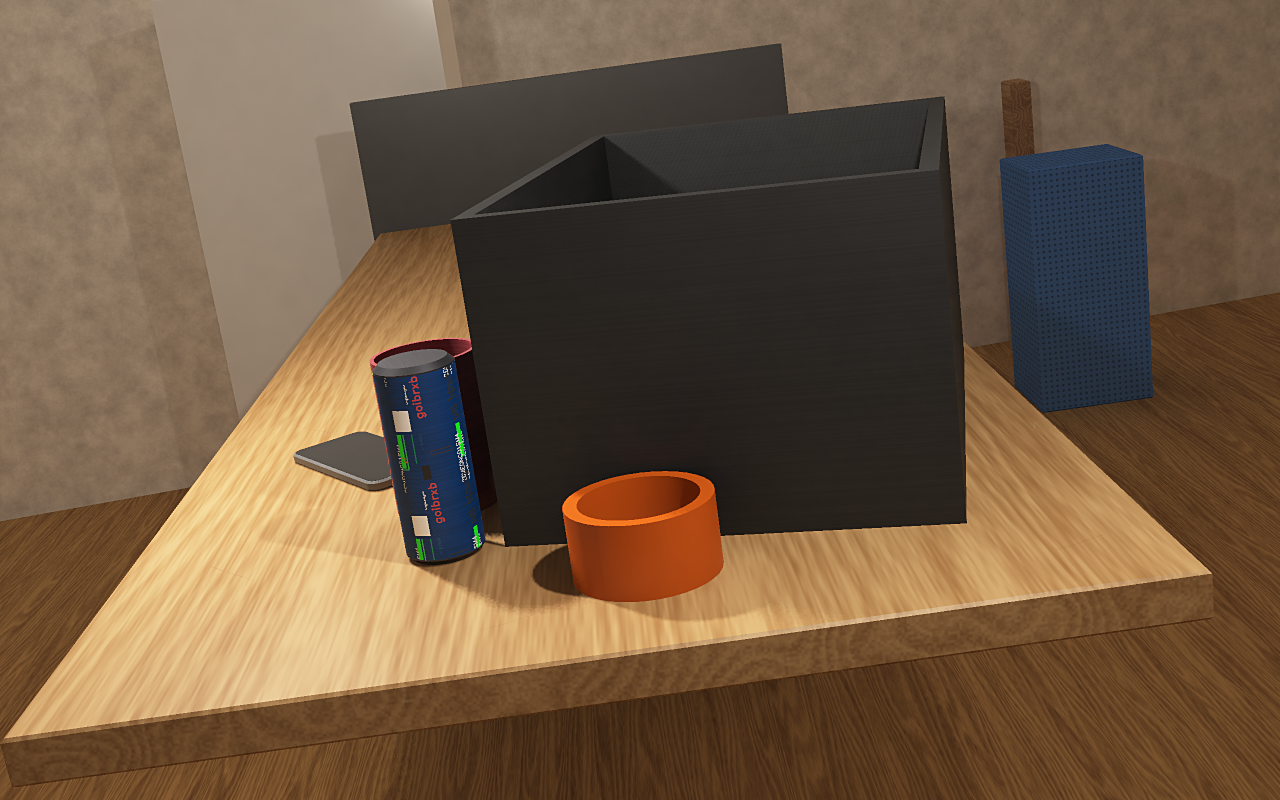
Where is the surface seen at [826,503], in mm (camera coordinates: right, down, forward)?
(117, 65, 955)

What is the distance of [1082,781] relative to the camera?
208.1 cm

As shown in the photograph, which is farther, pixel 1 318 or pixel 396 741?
pixel 1 318

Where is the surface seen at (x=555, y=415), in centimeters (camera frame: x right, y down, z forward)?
(-5.4, 1.0, 97.4)

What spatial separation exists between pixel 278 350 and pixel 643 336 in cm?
208.7

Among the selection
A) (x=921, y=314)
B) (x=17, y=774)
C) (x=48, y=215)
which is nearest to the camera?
(x=17, y=774)

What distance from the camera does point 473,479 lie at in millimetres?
997

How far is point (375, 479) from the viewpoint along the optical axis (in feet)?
3.812

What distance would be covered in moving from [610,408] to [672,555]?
121 mm

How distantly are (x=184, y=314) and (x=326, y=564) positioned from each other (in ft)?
9.887

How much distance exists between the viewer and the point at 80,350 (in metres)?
3.840

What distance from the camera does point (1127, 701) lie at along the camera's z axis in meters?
2.272

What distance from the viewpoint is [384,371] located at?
0.962m

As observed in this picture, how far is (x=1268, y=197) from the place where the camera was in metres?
4.322

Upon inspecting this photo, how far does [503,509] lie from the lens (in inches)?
39.40

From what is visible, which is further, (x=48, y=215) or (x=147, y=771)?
(x=48, y=215)

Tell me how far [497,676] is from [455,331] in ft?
2.885
